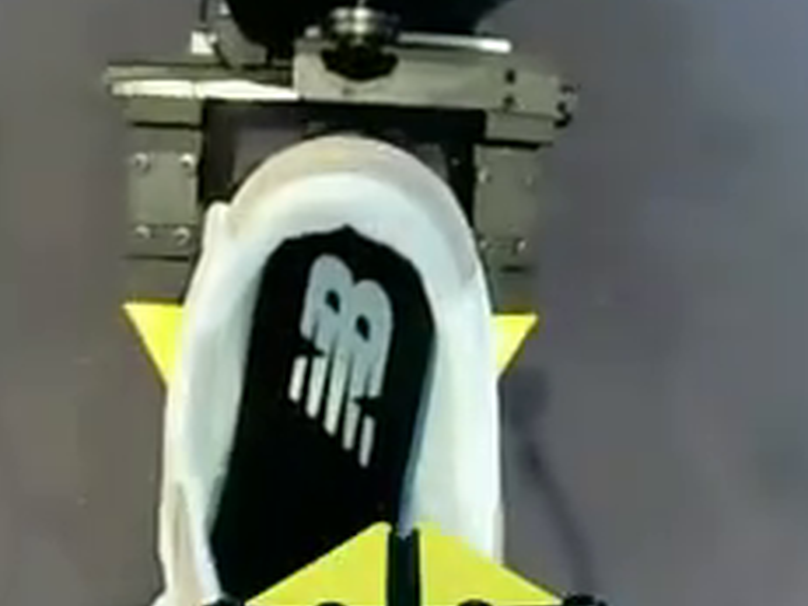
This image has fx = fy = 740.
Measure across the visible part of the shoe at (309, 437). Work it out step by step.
Actual size ≈ 8.0 cm
Edge pixels: (166, 437), (498, 437)
Size in the image = 498 − 166 = 332 px
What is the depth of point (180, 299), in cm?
19.9
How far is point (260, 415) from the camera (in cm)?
22.0
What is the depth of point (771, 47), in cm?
29.3
